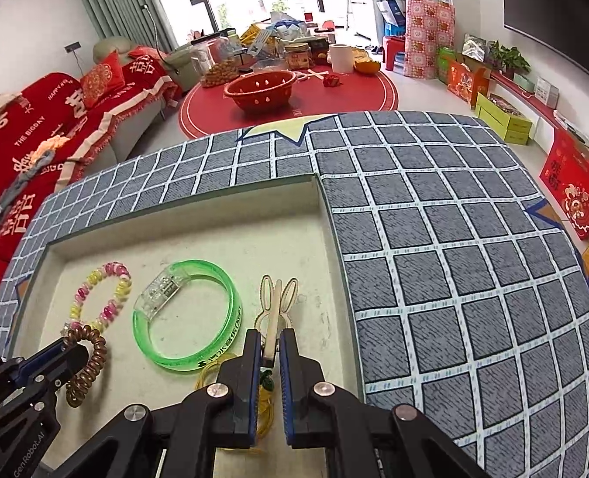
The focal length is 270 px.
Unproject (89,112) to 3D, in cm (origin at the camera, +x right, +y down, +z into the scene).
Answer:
(-124.6, -86.0, 118.9)

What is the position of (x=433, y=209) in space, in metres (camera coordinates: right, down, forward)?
(0.112, -0.027, 0.195)

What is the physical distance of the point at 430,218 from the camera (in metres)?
0.19

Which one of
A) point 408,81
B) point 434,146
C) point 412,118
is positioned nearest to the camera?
point 434,146

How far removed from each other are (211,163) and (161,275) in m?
0.16

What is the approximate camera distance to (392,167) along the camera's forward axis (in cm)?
23.1

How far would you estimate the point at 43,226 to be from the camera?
294 mm

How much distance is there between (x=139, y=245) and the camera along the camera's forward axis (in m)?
0.21

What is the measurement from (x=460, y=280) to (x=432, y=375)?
0.220ft

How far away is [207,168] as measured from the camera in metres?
0.27

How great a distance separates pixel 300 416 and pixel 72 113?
2183mm

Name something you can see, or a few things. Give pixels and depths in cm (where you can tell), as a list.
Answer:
- grey checked cloth (449,257): 16.7 cm
- pale rabbit-shaped hair clip (277,305): 14.1 cm
- green translucent plastic bangle (187,313)
- red round rug (362,95): 61.1 cm

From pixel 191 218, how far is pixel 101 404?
0.16m

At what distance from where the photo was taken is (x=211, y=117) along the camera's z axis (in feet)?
2.15

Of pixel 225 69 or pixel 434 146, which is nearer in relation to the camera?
pixel 434 146

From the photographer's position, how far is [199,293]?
0.560 feet

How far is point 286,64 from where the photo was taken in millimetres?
810

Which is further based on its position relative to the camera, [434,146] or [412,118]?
[412,118]
